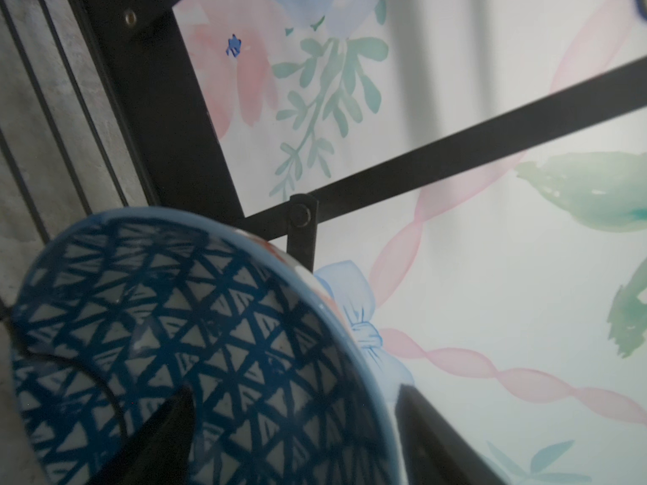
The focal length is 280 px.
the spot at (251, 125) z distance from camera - 211 millimetres
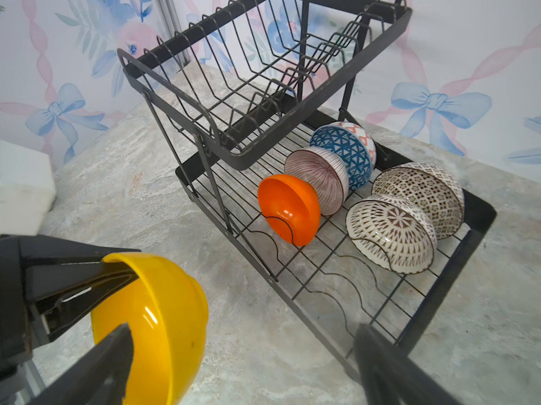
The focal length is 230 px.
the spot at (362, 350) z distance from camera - 84 millimetres
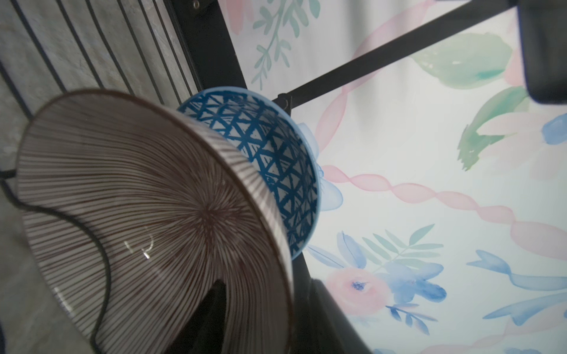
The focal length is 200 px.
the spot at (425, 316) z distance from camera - 378 millimetres
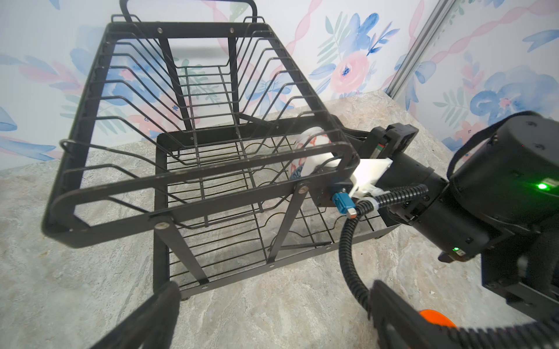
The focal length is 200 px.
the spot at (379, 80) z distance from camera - 682 millimetres
